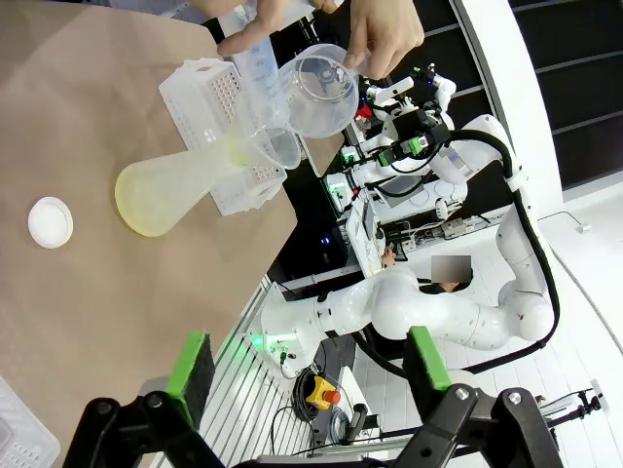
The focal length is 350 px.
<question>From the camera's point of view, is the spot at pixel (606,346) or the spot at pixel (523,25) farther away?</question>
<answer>The spot at pixel (523,25).</answer>
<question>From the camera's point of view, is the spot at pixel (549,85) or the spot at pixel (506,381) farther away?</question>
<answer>The spot at pixel (549,85).</answer>
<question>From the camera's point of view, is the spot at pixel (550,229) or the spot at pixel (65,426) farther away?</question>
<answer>The spot at pixel (550,229).</answer>
